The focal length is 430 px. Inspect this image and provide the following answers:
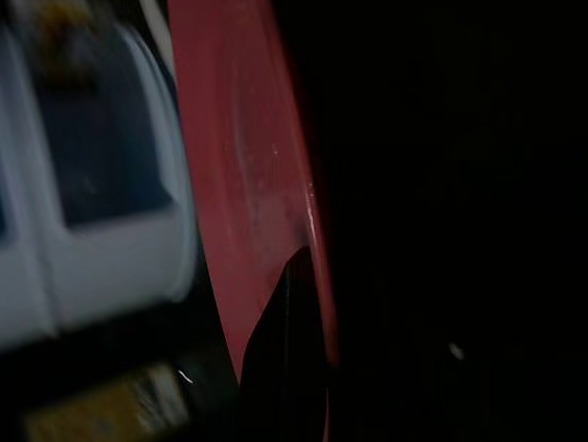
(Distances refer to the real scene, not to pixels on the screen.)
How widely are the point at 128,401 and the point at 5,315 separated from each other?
229 mm

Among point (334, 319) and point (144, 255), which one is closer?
point (334, 319)

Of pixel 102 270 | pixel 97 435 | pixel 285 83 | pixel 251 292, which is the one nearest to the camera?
pixel 285 83

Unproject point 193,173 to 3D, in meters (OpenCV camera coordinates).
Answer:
(-0.058, -0.028, 0.245)

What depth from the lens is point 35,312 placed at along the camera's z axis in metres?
0.267

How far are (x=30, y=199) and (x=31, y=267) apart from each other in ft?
0.136

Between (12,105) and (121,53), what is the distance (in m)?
0.092

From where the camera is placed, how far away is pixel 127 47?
0.315 meters

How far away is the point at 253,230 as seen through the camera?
0.206 m

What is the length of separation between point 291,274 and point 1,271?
246 millimetres

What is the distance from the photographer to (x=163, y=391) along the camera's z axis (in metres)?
0.466

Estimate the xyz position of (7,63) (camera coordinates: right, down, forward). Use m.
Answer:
(-0.188, -0.103, 0.274)

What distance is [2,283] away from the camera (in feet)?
0.833

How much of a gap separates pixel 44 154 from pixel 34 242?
5.4 cm

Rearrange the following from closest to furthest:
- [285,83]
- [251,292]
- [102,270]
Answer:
[285,83], [251,292], [102,270]

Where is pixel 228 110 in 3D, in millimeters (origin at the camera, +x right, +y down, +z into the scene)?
(-30, -50, 191)

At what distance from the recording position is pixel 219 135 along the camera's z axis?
21.0 centimetres

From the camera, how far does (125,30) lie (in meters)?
0.321

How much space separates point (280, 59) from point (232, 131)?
0.454ft

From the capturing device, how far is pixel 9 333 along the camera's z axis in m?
0.267

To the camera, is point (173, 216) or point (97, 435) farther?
point (97, 435)

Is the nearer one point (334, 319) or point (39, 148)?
point (334, 319)

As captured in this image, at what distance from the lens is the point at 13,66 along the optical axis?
276 millimetres
